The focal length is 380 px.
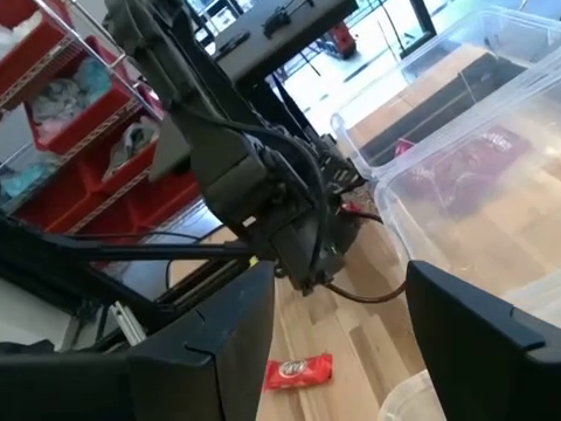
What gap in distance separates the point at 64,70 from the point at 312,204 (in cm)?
227.4

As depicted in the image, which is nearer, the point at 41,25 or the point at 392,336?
the point at 392,336

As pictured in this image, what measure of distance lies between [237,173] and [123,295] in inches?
17.06

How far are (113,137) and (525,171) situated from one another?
2.314 meters

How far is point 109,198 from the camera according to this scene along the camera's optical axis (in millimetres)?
2363

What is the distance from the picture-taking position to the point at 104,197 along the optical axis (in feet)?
7.751

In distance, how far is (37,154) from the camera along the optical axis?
227.4 centimetres

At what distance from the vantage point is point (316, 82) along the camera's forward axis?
122.82 inches

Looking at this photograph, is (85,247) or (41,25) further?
(41,25)

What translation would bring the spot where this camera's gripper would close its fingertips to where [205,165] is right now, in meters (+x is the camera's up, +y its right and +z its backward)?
(0.060, -0.087, -0.243)

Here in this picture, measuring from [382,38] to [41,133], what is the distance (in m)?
2.446

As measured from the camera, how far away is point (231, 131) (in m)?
0.348

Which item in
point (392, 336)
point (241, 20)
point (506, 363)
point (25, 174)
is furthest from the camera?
point (25, 174)

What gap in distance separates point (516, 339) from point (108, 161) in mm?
2641

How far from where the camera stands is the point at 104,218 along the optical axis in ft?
8.199

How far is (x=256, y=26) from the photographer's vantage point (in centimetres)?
115.7

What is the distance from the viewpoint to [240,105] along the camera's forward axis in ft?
1.650

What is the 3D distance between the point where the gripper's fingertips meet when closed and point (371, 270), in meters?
0.427

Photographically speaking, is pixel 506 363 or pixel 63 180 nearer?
pixel 506 363

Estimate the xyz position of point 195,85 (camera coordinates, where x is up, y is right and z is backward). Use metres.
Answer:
(0.115, -0.077, -0.356)

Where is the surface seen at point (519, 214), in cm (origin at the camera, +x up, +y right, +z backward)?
(-0.5, 28.6, -43.0)

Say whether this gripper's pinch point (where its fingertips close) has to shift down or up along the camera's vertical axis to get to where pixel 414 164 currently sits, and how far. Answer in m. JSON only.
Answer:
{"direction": "up", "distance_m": 0.067}

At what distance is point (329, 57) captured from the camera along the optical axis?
3295mm

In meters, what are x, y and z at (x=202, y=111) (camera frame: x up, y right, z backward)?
(0.091, -0.070, -0.354)

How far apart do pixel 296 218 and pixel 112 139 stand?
7.451 feet

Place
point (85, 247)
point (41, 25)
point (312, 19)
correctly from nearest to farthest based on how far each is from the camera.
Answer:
point (85, 247)
point (312, 19)
point (41, 25)

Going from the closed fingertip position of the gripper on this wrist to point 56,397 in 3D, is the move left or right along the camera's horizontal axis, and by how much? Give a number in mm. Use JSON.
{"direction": "left", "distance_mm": 40}
